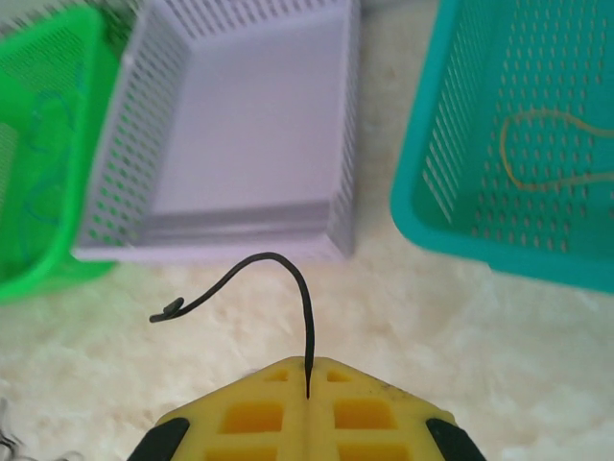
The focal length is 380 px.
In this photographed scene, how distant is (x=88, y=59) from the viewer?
0.411m

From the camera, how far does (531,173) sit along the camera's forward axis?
0.305 m

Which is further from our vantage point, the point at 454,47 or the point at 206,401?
the point at 454,47

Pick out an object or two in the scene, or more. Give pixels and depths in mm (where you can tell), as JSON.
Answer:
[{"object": "purple basket", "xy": [249, 134], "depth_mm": 423}, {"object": "black cable", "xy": [305, 317]}]

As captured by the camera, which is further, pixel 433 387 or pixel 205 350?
pixel 205 350

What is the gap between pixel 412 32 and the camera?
0.403 metres

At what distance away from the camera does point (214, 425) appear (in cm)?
6.3

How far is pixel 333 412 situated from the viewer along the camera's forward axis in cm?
6.8

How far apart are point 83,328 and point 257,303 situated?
0.212 m

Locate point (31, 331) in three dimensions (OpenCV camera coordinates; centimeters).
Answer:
(-32.3, 11.4, 43.7)

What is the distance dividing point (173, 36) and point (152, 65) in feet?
0.206

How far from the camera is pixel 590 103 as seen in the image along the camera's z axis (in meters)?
0.309

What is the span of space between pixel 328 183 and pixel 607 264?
23.4 cm

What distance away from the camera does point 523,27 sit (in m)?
0.354

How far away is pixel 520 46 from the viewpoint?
0.348 m

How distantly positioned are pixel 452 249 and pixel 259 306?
198mm

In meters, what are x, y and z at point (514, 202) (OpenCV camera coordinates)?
(0.168, -0.026, 0.304)

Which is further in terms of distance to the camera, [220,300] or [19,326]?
[19,326]
